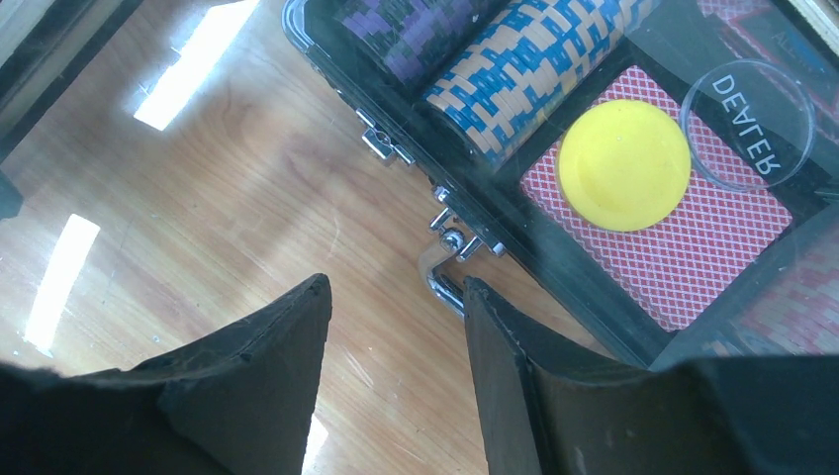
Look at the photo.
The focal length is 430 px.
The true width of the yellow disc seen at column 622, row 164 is 50 millimetres.
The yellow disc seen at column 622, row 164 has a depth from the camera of 158 millimetres.
